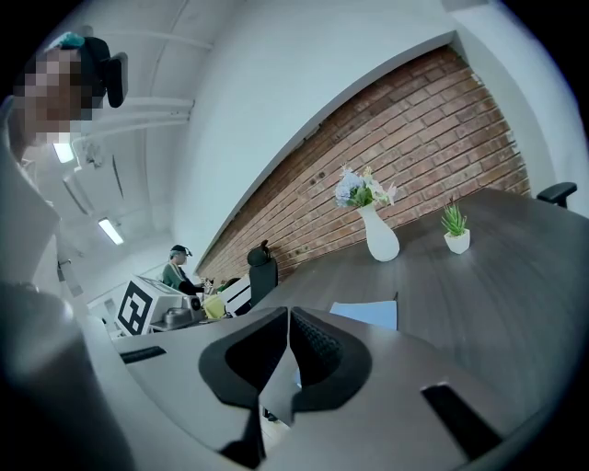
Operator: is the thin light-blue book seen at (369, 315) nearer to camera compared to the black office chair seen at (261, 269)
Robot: Yes.
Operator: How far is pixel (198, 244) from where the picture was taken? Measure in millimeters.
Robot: Approximately 2109 millimeters.
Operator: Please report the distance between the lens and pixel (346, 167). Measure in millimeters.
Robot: Approximately 671 millimeters.
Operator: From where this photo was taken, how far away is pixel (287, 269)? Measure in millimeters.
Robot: Approximately 1218 millimeters.
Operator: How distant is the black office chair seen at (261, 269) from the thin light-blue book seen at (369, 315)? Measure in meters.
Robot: Approximately 0.916 meters.
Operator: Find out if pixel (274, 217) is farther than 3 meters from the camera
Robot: No.
